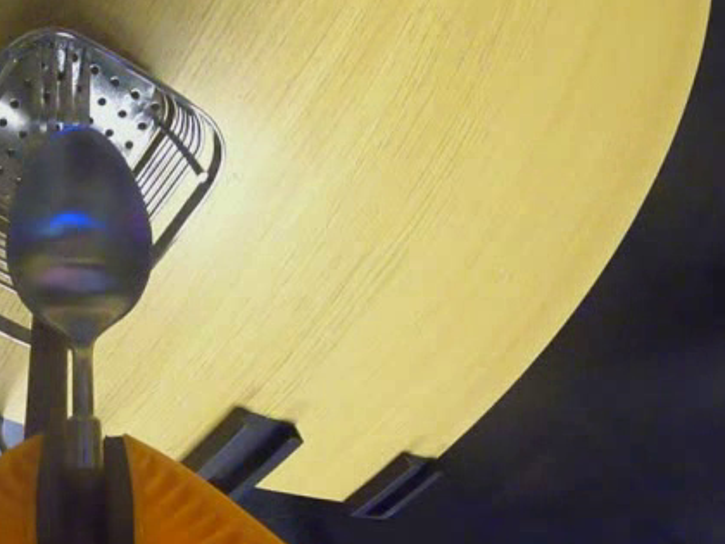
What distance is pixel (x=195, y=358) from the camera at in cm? About 31.0cm
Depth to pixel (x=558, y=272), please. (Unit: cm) About 40.7cm
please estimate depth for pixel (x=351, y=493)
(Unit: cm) About 44.4cm
